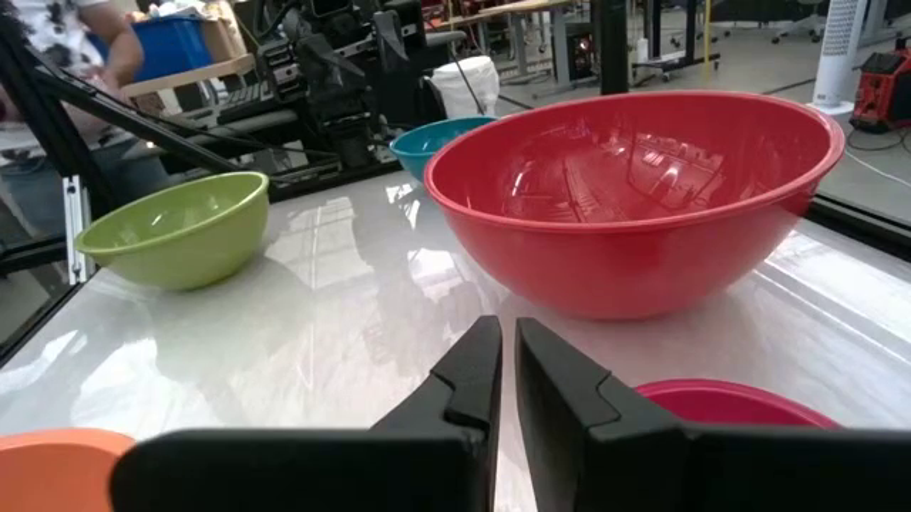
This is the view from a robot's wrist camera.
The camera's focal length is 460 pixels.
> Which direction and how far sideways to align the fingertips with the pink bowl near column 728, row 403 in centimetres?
10.6 cm to the right
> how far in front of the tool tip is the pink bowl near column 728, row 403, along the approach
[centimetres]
6.6 cm
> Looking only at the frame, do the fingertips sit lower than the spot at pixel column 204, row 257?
yes
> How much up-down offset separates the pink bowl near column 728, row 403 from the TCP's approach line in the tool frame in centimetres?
7.2 cm down
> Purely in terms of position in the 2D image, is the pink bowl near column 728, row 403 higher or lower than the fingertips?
lower
